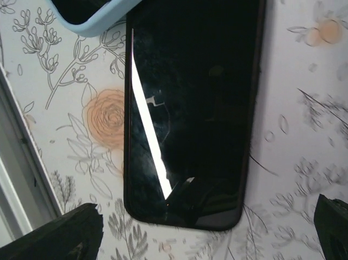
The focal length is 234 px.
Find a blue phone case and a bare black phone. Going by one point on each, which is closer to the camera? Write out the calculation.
Blue phone case: at (94, 16), depth ~ 11.6 cm
Bare black phone: at (188, 109), depth ~ 13.9 cm
Comparison: 11.6 < 13.9
Closer to the camera: blue phone case
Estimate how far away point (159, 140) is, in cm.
14.3
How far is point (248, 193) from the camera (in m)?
0.154
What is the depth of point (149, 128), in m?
0.142
